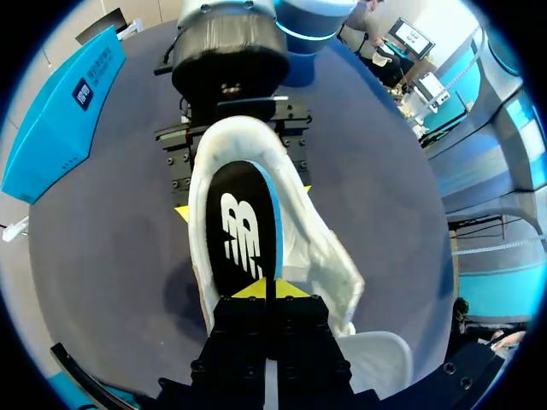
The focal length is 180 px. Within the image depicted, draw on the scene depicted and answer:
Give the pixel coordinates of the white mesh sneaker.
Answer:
(308, 248)

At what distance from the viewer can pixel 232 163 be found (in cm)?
10.9

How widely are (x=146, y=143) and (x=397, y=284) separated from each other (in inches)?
16.38

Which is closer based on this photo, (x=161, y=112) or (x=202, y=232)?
(x=202, y=232)

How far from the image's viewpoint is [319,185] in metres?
0.218

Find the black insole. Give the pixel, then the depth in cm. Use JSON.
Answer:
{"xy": [240, 231], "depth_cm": 10.6}

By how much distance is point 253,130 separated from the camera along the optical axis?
4.02 inches

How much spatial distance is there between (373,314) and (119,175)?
0.403 metres

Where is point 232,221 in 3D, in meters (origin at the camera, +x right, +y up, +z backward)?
(-0.023, -0.008, -0.107)

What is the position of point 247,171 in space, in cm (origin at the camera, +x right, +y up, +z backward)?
(-1.5, 2.3, -10.8)

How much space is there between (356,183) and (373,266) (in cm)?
11.7

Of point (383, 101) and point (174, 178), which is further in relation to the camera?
point (383, 101)

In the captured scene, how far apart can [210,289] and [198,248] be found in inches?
1.10

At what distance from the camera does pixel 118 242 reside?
0.535ft

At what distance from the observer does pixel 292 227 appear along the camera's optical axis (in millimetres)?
121

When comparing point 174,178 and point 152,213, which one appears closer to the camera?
point 174,178

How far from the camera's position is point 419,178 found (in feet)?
0.846

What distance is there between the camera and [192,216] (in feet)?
0.345

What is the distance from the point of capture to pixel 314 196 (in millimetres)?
213
